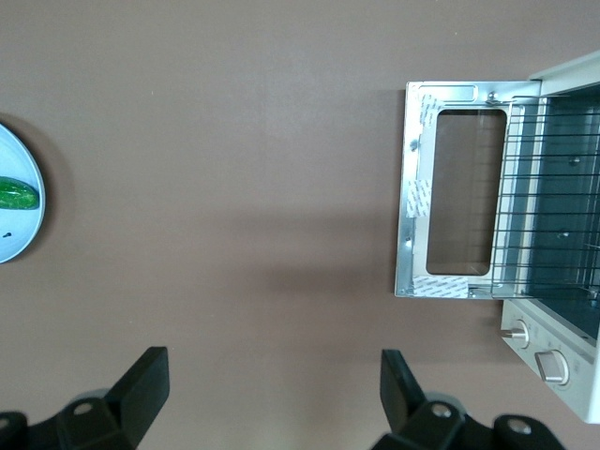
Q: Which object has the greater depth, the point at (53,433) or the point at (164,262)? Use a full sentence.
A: As for the point at (53,433) and the point at (164,262), the farther away is the point at (164,262).
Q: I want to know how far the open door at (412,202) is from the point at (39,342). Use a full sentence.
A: From the open door at (412,202) to the point at (39,342) it is 24.8 inches.
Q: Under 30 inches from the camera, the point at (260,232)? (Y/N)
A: Y
